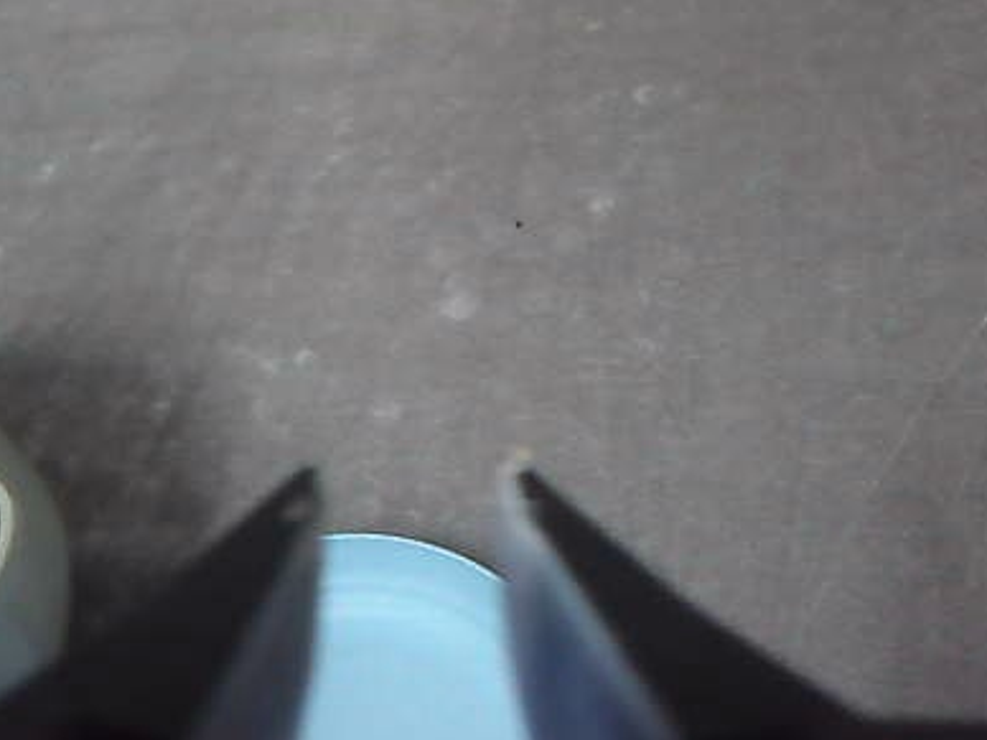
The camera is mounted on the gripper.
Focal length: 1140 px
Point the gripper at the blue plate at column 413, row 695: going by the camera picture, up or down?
Down

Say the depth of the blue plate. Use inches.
15.8 in

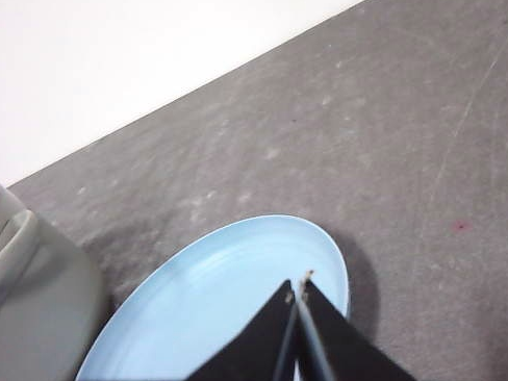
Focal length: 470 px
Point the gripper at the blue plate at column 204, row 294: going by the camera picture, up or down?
Down

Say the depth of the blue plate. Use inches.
13.9 in

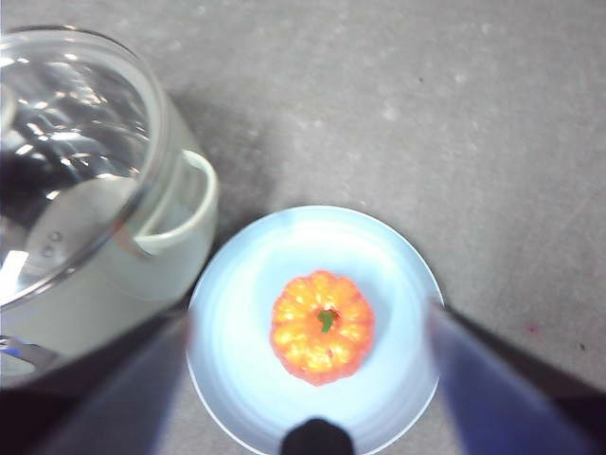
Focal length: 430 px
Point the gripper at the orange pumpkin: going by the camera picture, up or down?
Down

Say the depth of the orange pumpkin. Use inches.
11.4 in

